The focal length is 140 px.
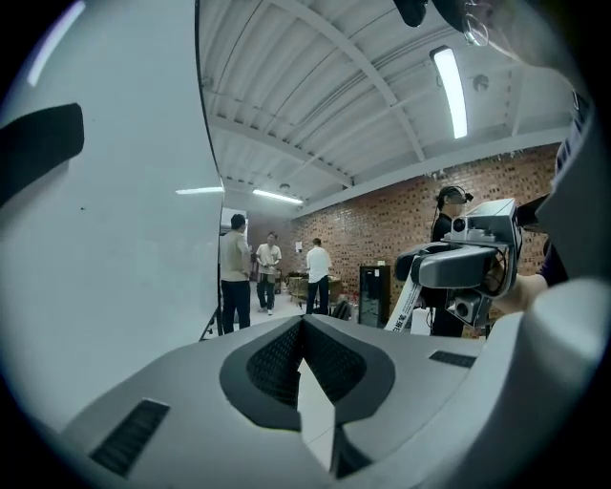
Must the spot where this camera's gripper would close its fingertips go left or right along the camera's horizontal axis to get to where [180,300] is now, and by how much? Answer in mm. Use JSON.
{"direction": "left", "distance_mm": 401}

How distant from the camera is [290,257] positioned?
4827mm

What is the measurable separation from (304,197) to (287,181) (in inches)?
42.67

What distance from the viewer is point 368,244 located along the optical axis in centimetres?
273.5

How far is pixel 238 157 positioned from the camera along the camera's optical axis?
2.228 meters

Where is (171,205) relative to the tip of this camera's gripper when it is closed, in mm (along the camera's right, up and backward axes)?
(-368, 152, -203)

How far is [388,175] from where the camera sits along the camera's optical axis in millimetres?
2353

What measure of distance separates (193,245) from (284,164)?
8.333ft

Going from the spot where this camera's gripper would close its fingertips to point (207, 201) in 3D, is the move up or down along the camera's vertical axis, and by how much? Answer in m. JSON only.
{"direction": "up", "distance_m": 0.258}

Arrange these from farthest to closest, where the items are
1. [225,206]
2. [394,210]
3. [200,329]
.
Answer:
[225,206] → [394,210] → [200,329]

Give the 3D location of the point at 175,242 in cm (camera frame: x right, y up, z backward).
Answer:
(-37.9, -0.3, -35.3)

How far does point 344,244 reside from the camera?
3212 millimetres

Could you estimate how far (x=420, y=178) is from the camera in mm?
1924

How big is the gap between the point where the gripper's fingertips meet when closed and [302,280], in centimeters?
369.5

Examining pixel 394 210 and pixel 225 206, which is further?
pixel 225 206

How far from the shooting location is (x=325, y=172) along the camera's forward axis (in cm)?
255.3

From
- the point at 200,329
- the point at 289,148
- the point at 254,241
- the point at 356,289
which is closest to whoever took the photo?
the point at 200,329

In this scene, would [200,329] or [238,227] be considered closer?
[200,329]

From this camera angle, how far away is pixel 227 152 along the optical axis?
6.795 feet

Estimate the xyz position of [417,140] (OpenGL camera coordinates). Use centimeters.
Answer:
(170.6, 147.2, -150.0)

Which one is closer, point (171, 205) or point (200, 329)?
point (171, 205)

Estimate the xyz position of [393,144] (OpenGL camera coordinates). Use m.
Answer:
(1.516, 1.581, -1.849)

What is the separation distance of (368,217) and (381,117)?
180.2 centimetres

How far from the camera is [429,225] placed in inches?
72.79

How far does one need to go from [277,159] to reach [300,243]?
104.48 inches

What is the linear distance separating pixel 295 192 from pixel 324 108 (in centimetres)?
245.2

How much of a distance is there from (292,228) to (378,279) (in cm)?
315.6
